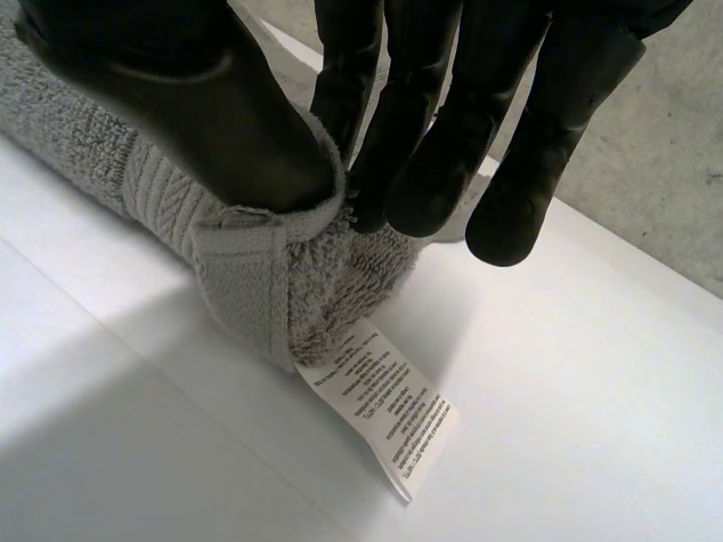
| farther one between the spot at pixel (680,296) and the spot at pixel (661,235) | spot at pixel (661,235) |
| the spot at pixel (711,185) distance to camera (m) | 0.50 |
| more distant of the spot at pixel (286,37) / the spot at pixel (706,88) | spot at pixel (286,37) |
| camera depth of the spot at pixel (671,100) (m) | 0.49 |
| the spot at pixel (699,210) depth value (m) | 0.51 |
